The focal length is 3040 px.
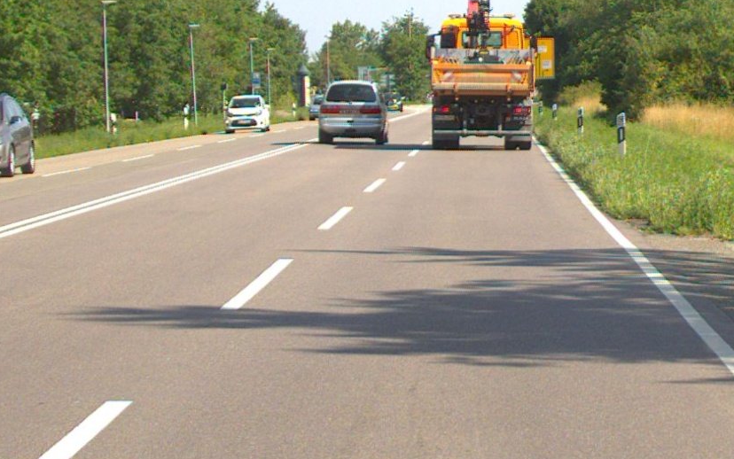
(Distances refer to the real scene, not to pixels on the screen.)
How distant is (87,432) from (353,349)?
4.35m

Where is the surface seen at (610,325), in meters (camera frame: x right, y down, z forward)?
(1.55, 0.61, 19.37)

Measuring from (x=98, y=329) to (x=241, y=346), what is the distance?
162cm

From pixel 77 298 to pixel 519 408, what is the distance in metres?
7.61

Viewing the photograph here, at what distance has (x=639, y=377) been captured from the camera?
52.6 ft

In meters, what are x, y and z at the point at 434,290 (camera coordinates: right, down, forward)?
(0.51, 0.45, 22.66)

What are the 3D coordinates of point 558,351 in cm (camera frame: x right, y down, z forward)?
(110, 70, 1748)

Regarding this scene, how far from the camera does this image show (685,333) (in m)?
18.9

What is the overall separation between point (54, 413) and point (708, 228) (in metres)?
18.5

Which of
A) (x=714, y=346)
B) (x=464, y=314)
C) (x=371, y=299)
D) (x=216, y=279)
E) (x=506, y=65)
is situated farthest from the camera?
(x=506, y=65)

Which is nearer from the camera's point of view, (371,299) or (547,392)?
(547,392)

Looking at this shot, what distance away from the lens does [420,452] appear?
41.8 feet

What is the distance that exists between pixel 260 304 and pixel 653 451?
8.27 meters

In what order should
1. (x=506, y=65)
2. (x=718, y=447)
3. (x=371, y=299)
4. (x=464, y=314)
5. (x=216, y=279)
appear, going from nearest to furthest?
(x=718, y=447) < (x=464, y=314) < (x=371, y=299) < (x=216, y=279) < (x=506, y=65)

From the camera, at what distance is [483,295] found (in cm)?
2201

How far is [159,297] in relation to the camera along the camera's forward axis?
21794 mm

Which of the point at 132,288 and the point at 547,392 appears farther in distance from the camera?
the point at 132,288

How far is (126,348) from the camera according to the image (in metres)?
17.6

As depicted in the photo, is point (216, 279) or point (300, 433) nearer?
point (300, 433)

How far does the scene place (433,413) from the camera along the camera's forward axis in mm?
14352

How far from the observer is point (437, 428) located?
13.6 meters

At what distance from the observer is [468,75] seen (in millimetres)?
73133

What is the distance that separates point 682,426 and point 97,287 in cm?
960
